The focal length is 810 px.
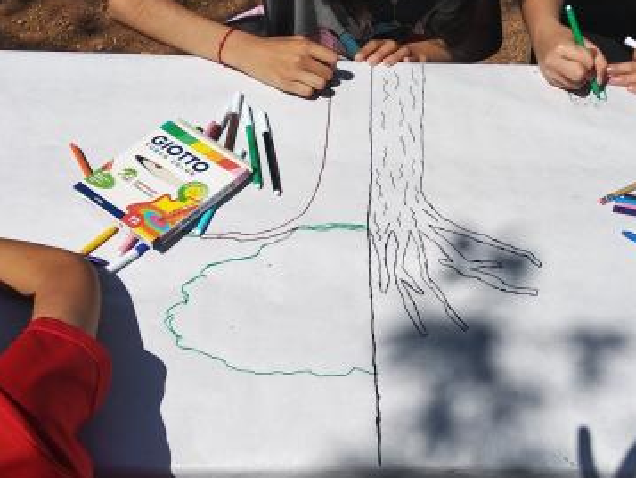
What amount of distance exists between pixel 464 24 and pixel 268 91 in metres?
0.71

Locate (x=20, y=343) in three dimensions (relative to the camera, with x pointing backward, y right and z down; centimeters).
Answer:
(-129, -46, 16)

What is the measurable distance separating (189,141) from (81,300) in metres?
0.42

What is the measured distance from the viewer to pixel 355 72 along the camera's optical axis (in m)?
1.79

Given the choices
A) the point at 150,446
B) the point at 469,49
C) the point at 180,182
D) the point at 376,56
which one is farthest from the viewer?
the point at 469,49

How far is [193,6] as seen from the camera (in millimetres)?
3447

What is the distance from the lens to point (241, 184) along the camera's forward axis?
5.22 ft

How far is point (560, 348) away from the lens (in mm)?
1380

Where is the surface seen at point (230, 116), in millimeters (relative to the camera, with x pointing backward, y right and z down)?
(-1669, -177, -249)

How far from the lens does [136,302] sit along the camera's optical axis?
1447 millimetres

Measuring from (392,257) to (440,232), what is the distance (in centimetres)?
11

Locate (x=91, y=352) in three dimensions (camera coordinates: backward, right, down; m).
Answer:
(-1.29, -0.35, 0.18)

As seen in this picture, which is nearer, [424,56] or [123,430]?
[123,430]

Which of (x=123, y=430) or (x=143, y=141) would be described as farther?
(x=143, y=141)

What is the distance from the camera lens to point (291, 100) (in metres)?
1.73

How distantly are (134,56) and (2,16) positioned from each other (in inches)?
73.8

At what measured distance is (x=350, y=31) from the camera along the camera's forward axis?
2133 millimetres

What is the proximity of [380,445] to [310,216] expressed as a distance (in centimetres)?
46

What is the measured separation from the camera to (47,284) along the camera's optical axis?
4.48ft

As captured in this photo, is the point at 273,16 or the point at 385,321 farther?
the point at 273,16

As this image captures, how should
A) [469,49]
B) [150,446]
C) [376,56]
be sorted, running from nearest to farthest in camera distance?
1. [150,446]
2. [376,56]
3. [469,49]

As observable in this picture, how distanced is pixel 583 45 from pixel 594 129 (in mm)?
199

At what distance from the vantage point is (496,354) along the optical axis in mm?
1378
